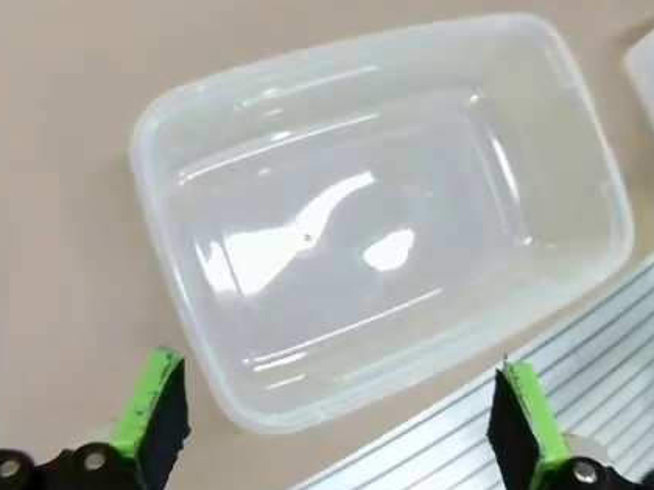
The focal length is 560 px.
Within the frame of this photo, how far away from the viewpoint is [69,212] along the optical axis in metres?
0.385

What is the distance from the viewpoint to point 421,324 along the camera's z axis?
450 mm

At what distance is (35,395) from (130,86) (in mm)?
245

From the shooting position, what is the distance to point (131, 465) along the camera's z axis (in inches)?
3.81

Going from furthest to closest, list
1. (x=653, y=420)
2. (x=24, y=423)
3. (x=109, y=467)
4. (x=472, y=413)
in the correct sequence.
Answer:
(x=653, y=420)
(x=472, y=413)
(x=24, y=423)
(x=109, y=467)

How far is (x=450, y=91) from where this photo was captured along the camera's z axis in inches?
19.08

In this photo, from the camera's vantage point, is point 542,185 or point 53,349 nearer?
point 53,349

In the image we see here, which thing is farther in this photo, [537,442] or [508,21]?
[508,21]

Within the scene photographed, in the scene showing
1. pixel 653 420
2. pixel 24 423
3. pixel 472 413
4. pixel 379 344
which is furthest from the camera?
pixel 653 420

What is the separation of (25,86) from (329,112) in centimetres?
24.5

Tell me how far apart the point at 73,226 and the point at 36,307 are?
0.066 metres

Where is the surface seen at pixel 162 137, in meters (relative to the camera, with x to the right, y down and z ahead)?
(-0.095, -0.062, 0.313)

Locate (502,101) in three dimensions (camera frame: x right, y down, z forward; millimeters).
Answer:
(164, -132, 498)

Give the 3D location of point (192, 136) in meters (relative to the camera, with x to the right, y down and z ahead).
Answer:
(-0.102, -0.083, 0.416)

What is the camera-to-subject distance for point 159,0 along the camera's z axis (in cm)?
42.2

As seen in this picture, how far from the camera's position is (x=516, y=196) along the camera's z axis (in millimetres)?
490

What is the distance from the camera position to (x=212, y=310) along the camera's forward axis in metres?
0.405

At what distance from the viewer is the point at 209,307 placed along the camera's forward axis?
15.95 inches

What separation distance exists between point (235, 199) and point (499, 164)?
23.7 centimetres

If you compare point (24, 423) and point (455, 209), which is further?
point (455, 209)

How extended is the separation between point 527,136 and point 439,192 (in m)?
0.106

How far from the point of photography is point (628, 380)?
0.665m

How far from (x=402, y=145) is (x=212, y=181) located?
6.31 inches
